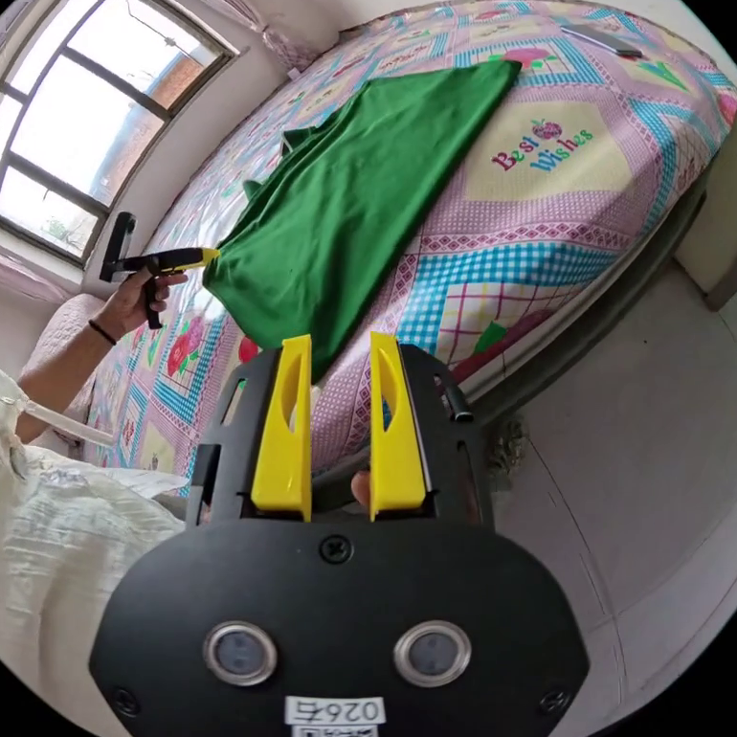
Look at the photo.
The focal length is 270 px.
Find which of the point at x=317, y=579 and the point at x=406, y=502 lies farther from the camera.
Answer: The point at x=406, y=502
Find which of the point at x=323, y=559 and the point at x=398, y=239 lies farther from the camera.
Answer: The point at x=398, y=239
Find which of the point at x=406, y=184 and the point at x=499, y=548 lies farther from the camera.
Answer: The point at x=406, y=184
